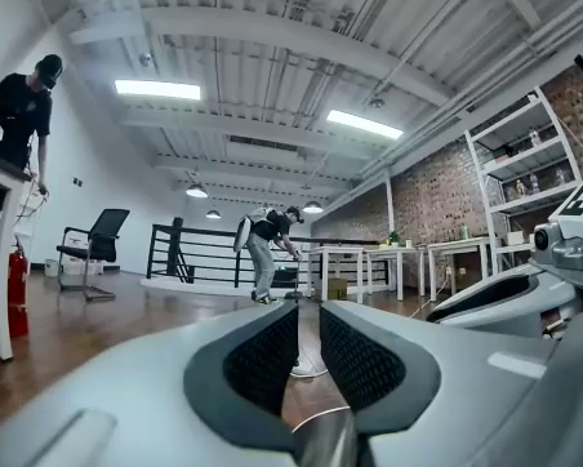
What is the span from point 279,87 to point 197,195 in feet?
10.645

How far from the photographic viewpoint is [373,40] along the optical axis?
1.496 metres

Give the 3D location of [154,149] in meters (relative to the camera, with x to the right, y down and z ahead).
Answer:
(-3.539, -2.028, 4.144)

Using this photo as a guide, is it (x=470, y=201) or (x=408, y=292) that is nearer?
(x=470, y=201)

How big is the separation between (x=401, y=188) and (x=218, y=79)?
3.835 m

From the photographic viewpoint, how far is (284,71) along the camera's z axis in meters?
2.121

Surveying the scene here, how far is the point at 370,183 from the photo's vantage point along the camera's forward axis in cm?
456.2

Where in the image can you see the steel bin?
[329,462]

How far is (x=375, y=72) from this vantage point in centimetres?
166.6

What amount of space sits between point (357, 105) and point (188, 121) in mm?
2922

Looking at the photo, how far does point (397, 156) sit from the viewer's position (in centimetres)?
362.1

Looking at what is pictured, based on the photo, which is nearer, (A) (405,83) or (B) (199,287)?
(A) (405,83)

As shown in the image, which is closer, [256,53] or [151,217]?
[256,53]

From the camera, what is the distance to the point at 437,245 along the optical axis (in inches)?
82.34

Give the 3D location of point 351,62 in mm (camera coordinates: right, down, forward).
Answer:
(635, -1871, 1589)

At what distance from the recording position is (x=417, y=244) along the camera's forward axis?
3.131 metres

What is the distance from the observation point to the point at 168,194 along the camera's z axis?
17.907 ft

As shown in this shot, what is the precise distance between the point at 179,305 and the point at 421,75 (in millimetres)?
4063
